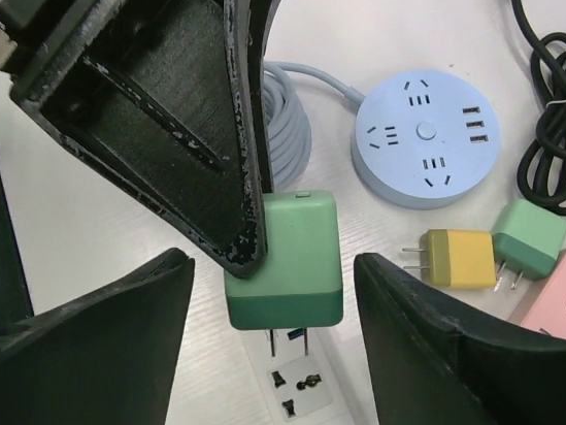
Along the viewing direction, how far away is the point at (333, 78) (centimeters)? 33.5 cm
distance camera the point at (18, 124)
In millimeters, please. 372 mm
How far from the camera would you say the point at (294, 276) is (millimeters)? 136 mm
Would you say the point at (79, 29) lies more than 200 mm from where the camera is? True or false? false
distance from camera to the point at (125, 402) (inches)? 3.4 in
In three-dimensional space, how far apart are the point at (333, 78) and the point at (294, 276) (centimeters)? 24.2 cm
